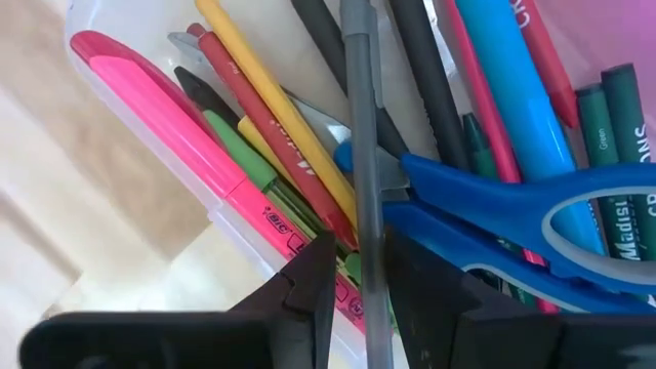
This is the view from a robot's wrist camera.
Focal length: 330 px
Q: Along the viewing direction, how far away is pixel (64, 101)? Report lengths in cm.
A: About 15.1 cm.
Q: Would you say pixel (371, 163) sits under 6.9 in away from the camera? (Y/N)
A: Y.
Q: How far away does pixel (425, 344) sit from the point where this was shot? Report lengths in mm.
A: About 73 mm.
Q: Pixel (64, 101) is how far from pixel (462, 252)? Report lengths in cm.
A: About 17.9 cm.
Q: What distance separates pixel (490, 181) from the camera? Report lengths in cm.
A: About 10.0 cm.
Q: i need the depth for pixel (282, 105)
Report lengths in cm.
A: About 10.9 cm.
